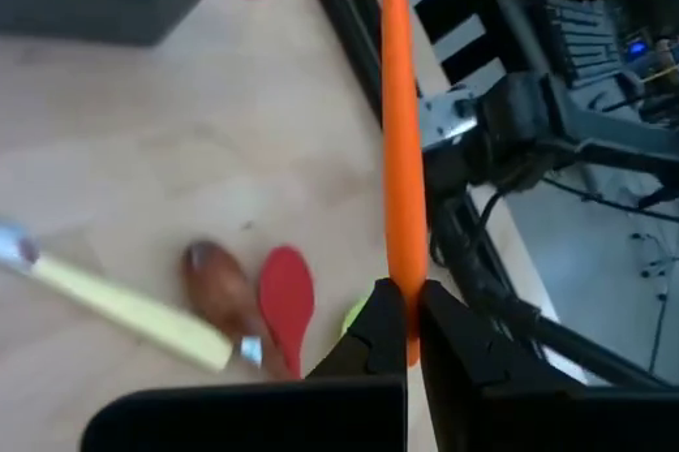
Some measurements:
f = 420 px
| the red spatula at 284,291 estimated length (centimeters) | 7.6 |
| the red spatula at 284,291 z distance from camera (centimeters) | 28.3 |
